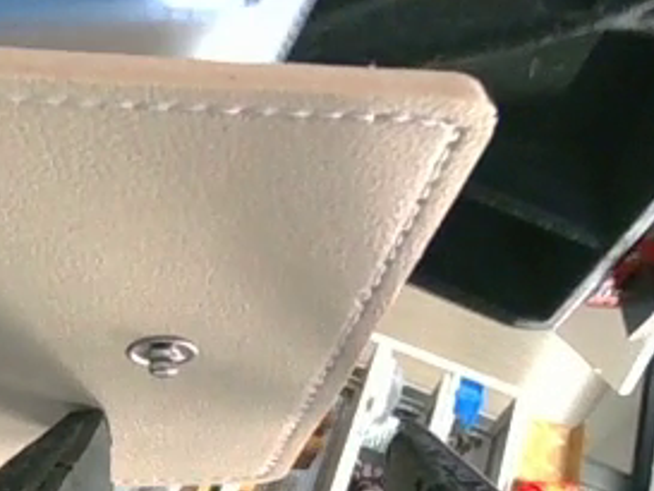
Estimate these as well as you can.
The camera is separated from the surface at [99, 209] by 3.7 inches.
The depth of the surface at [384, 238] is 4.0 inches.
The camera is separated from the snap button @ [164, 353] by 4.8 inches.
